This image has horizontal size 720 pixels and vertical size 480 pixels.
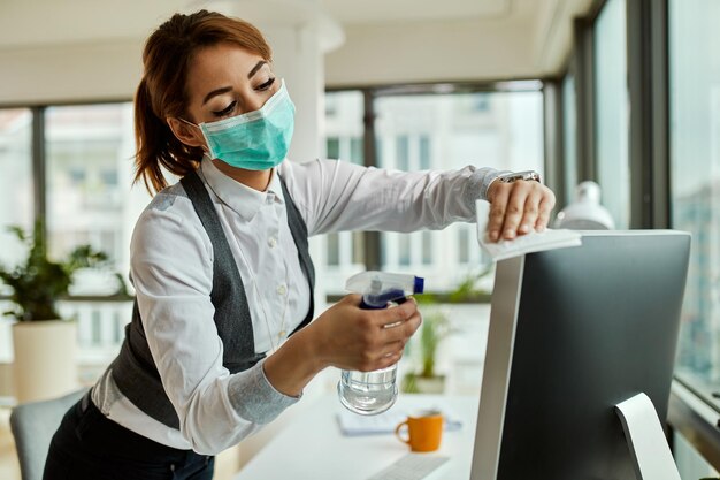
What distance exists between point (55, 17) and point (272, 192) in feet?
13.5

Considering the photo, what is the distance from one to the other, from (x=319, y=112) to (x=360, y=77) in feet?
4.71

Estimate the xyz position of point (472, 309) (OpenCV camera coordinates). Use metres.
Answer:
(0.79, 0.48, 5.08)

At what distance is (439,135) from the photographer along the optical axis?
5.29 metres

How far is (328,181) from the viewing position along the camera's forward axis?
1.33 m

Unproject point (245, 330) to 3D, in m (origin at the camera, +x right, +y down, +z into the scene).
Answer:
(-0.18, 0.14, 1.15)

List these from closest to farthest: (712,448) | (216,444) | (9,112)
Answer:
1. (216,444)
2. (712,448)
3. (9,112)

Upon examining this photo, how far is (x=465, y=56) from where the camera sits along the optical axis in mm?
4930

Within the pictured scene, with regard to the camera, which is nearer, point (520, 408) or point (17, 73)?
point (520, 408)

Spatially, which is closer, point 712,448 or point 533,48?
point 712,448

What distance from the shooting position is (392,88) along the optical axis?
509 centimetres

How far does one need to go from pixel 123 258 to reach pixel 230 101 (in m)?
4.84

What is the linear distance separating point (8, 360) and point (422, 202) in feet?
17.5

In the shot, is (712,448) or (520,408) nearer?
(520,408)

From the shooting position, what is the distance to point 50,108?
18.3ft

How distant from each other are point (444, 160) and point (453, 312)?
111 centimetres

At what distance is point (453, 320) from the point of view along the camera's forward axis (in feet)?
16.7

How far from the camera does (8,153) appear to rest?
225 inches

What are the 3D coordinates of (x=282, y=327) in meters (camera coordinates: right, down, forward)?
(-0.13, 0.15, 1.22)

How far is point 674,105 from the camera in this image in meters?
2.19

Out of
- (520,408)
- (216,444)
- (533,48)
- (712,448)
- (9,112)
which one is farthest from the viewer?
(9,112)

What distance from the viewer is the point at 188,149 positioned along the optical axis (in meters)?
1.30

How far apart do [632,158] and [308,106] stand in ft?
5.93
